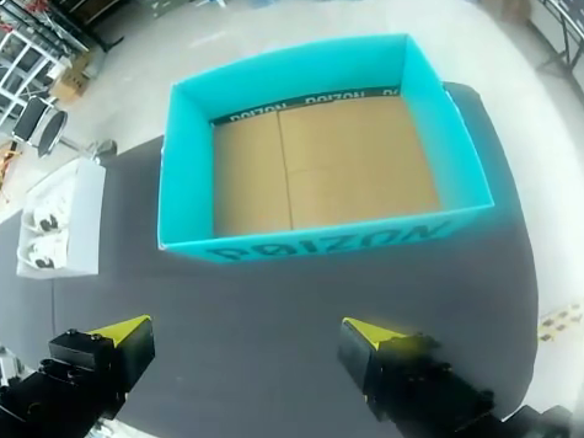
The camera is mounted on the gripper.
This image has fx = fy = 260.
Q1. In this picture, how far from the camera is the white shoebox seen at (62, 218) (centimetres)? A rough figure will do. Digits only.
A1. 50

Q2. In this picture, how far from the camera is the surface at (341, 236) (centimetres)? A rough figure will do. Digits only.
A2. 28

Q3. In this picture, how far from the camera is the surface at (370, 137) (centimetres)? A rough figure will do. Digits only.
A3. 43

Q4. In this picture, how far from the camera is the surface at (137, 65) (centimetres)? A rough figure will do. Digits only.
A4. 195

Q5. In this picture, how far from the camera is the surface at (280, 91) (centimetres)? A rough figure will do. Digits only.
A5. 43

